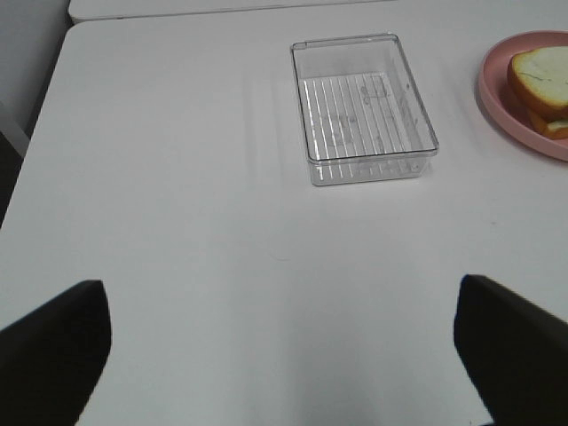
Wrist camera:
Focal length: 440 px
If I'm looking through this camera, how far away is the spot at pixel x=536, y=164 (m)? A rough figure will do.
0.48m.
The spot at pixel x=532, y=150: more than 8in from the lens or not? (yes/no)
Yes.
